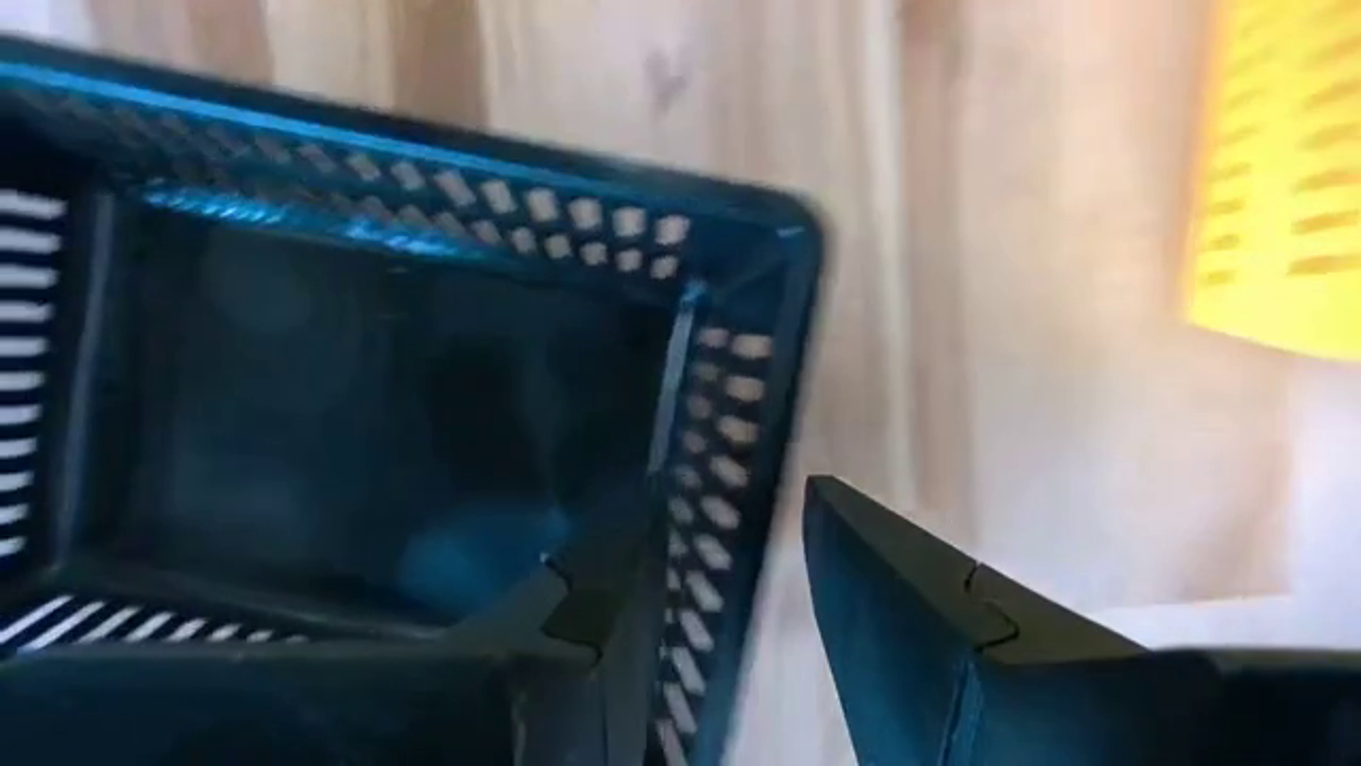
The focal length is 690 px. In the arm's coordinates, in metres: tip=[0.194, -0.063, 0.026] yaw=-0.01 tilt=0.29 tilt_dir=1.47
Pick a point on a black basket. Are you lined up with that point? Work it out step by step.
Black basket: pixel (405, 347)
Spot straight below the gripper: (749, 510)
Gap right in the picture: about -0.069 m
Gap up in the picture: about 0.026 m
Picture right, in the arm's axes = (cos(yaw), sin(yaw)) = (cos(-0.01), sin(-0.01)) = (1.000, -0.010)
Picture up, in the arm's axes = (-sin(yaw), cos(yaw)) = (0.010, 1.000)
Move = gap right * picture right + gap up * picture up = -0.069 * (1.000, -0.010) + 0.026 * (0.010, 1.000) = (-0.069, 0.027) m
Target = tip + move = (0.194, -0.063) + (-0.069, 0.027) = (0.125, -0.036) m
Distance to move = sqrt((-0.069)^2 + 0.027^2) = 0.074 m
Lined up (within 0.02 m)? 0.074 >= 0.02, so no
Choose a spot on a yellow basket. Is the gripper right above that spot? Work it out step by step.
Yellow basket: pixel (1272, 245)
Spot straight below the gripper: (749, 510)
Gap right in the picture: about 0.101 m
Gap up in the picture: about 0.044 m
Picture right, in the arm's axes = (cos(yaw), sin(yaw)) = (cos(-0.01), sin(-0.01)) = (1.000, -0.010)
Picture up, in the arm's axes = (-sin(yaw), cos(yaw)) = (0.010, 1.000)
Move = gap right * picture right + gap up * picture up = 0.101 * (1.000, -0.010) + 0.044 * (0.010, 1.000) = (0.101, 0.043) m
Target = tip + move = (0.194, -0.063) + (0.101, 0.043) = (0.295, -0.020) m
Distance to move = sqrt(0.101^2 + 0.043^2) = 0.110 m
Lined up (within 0.02 m)? 0.110 >= 0.02, so no
